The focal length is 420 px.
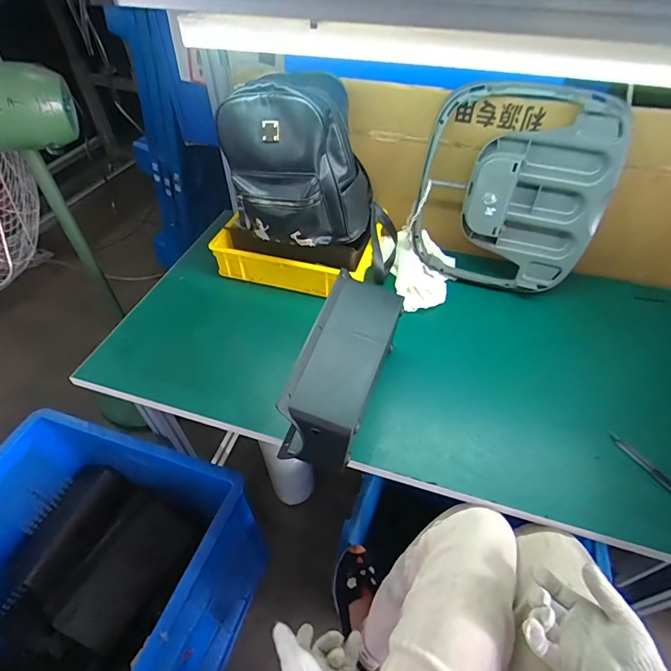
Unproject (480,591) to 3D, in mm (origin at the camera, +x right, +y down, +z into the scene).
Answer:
(183, 321, 524)

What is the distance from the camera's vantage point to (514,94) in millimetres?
746

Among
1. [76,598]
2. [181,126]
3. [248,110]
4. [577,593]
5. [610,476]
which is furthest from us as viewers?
[181,126]

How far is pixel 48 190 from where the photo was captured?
1.038 metres

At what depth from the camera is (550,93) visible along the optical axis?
72.4 centimetres

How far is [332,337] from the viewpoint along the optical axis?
0.624 metres

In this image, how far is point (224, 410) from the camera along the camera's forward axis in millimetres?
717

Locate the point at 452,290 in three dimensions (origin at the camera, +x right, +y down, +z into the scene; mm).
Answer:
(267, -103, 953)

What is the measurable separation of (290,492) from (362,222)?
87.8cm

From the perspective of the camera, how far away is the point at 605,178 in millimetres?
766

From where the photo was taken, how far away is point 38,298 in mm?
1861

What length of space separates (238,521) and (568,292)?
88.7cm

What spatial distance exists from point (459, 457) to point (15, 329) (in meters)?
1.954

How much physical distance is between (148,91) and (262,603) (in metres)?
1.622

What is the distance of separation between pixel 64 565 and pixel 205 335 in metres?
0.693

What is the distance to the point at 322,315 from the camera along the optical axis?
0.646 m

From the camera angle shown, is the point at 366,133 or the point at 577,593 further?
the point at 366,133

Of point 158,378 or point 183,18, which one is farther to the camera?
point 158,378

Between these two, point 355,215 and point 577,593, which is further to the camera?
point 355,215

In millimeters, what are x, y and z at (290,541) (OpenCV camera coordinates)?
(-131, 599, 1213)

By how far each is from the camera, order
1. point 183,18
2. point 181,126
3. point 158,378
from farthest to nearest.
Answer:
point 181,126 > point 158,378 > point 183,18

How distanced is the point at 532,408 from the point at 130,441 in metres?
0.973

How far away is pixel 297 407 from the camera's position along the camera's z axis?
54.7cm
